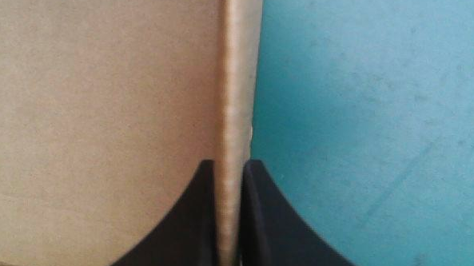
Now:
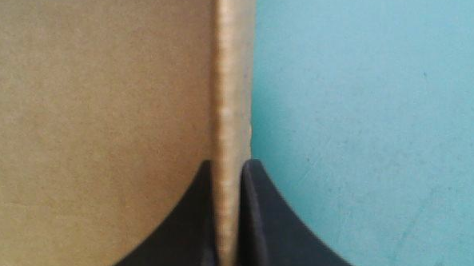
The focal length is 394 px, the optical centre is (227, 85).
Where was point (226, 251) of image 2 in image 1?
moved
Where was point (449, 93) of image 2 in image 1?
out of view
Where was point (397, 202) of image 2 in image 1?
[348, 161]
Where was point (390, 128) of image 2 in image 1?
[351, 32]
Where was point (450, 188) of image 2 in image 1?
[443, 139]
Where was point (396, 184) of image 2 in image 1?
[349, 132]
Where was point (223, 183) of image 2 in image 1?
moved
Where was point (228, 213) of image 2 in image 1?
moved
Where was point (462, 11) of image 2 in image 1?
out of view
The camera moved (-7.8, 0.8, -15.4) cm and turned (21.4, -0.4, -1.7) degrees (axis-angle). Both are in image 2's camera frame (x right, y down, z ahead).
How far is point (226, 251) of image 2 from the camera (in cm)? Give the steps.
Match in image 1: it moved, so can't triangulate
Estimated depth ≈ 9.3 cm
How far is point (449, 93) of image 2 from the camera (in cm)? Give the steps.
Match in image 1: out of view, so can't triangulate
Estimated depth ≈ 32.3 cm
